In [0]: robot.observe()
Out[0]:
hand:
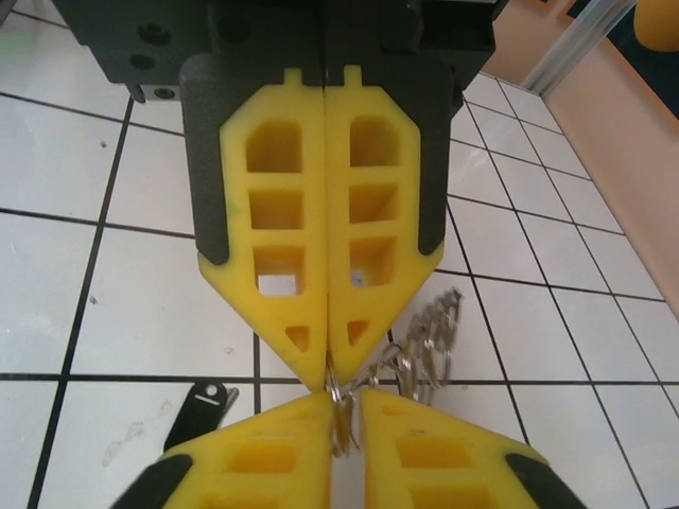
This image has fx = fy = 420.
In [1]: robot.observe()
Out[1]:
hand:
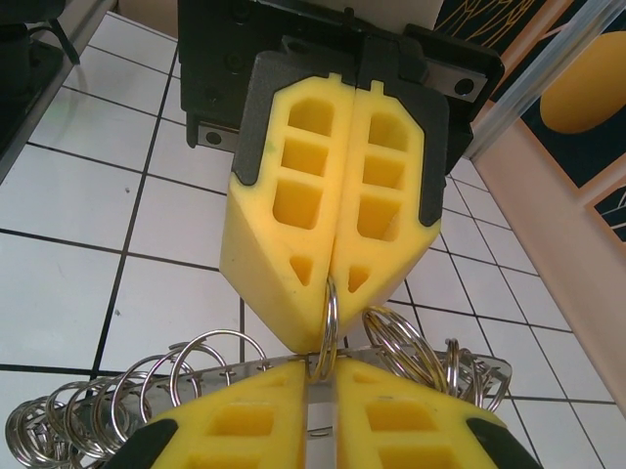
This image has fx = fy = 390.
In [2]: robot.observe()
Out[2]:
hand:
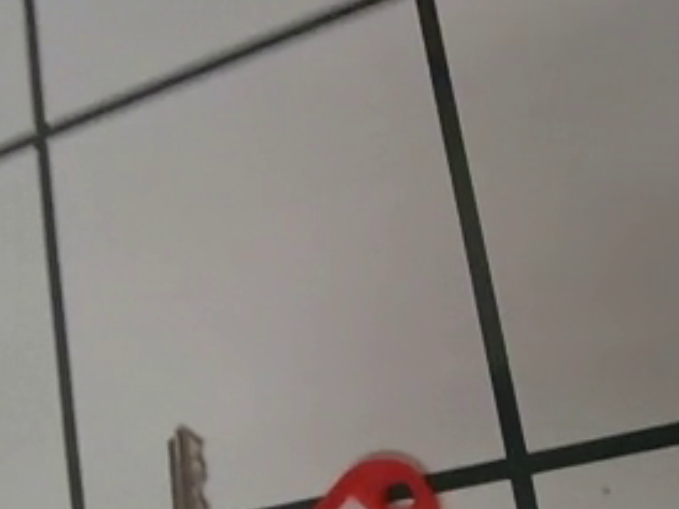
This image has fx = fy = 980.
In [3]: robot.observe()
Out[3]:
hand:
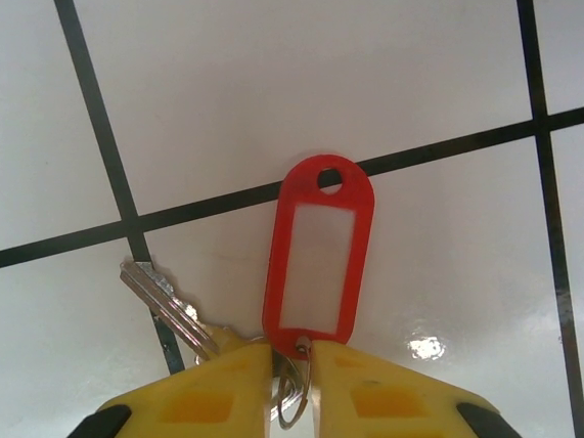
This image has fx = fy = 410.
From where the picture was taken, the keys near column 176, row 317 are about 97 millimeters away.
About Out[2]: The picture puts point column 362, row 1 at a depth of 211 millimeters.
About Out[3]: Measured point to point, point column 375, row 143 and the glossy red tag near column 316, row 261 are 31 millimeters apart.
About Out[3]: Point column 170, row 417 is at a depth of 66 millimeters.
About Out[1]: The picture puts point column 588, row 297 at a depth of 591 millimeters.
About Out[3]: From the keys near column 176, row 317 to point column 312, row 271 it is 35 millimeters.
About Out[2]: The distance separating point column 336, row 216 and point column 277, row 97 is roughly 31 millimeters.
